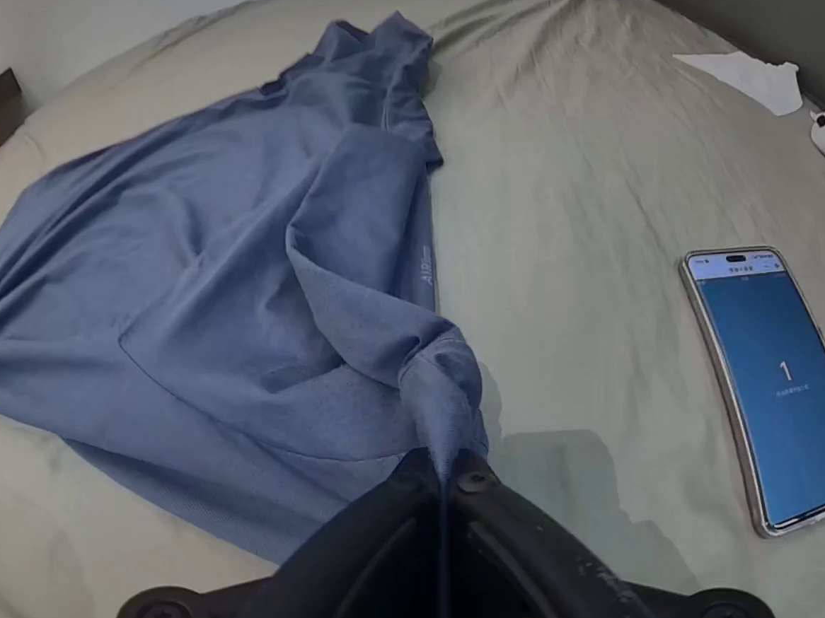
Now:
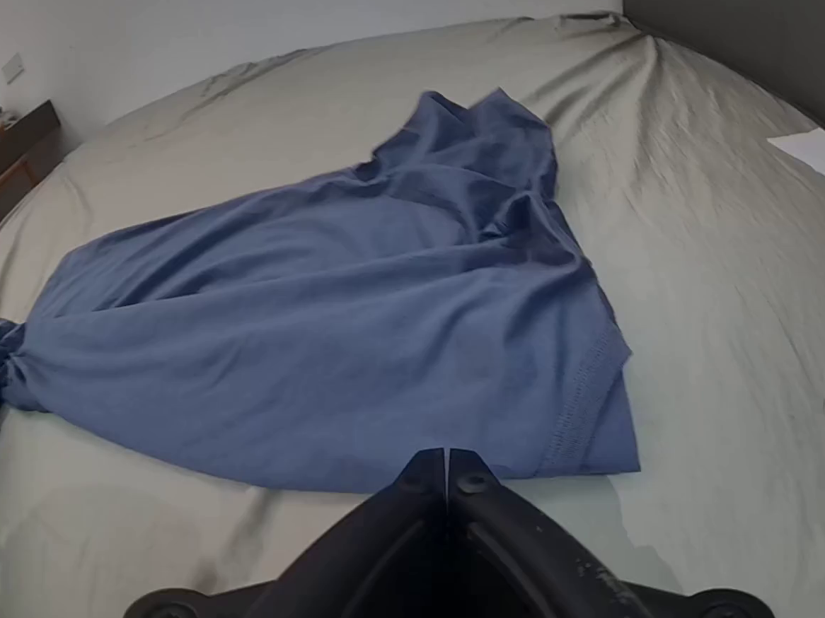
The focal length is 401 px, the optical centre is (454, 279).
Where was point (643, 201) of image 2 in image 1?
[513, 96]
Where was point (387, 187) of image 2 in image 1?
[285, 98]
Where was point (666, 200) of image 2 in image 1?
[537, 94]
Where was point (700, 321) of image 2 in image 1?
[537, 182]
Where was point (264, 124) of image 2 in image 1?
[201, 65]
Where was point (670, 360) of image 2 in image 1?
[495, 211]
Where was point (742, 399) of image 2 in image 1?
[569, 246]
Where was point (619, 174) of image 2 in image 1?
[498, 77]
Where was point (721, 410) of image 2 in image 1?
[541, 253]
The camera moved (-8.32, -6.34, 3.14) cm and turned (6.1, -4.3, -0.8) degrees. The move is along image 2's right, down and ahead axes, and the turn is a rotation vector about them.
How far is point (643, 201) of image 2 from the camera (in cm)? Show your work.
In image 1: (513, 96)
Lens distortion: too large to triangulate
Estimated depth ≈ 32.5 cm
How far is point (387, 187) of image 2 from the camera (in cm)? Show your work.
In image 1: (285, 98)
Lens distortion: too large to triangulate
Estimated depth ≈ 36.7 cm
